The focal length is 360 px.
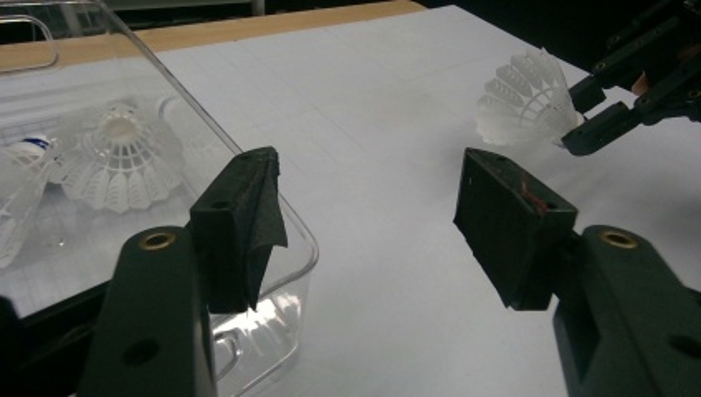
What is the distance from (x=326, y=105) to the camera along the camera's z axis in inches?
13.23

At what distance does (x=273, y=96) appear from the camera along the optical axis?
1.087 feet

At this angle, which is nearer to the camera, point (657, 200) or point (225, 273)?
point (225, 273)

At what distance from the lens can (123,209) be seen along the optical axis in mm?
210

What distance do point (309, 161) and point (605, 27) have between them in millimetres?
563

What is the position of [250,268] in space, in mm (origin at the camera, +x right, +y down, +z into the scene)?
(-23, 16, 82)

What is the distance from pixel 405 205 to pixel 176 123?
0.521 feet

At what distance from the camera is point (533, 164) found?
32.2 cm

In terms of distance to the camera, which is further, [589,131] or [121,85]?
[121,85]

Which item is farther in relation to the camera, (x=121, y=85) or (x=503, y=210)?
(x=121, y=85)

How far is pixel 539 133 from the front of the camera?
0.26 metres

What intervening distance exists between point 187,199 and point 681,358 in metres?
0.23

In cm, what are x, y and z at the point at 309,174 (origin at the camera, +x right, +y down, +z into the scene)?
(-2.9, -1.7, 26.5)

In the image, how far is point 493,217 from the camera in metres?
0.09

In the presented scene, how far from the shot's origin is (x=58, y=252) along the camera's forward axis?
18.9cm

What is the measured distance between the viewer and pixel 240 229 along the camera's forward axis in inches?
3.07

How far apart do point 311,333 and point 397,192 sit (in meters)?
0.13

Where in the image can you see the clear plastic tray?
[176,235]
